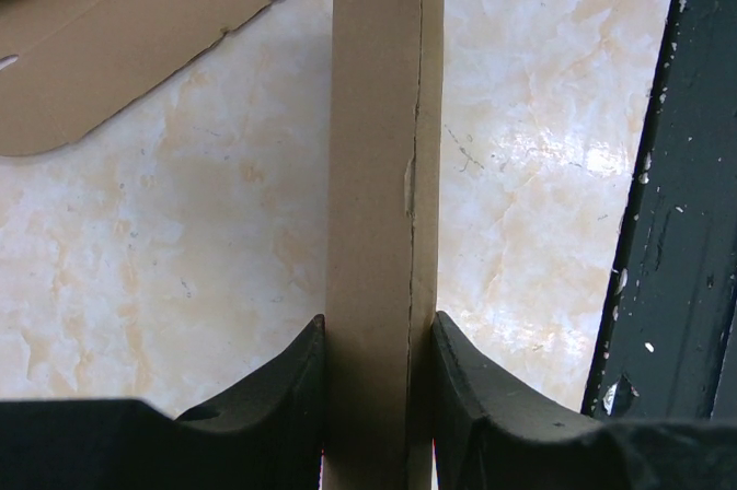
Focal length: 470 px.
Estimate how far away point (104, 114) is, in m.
0.259
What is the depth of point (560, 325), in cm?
26.2
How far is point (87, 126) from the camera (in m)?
0.258
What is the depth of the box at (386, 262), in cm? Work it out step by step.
Actual span ≈ 2.9 cm
Opposite edges: (328, 260), (436, 264)
Span in pixels = √((436 - 328)² + (264 - 260)²) = 108 px
Distance from the camera = focal length · actual span / span in pixels = 470 · 2.9 / 108 = 12.6 cm
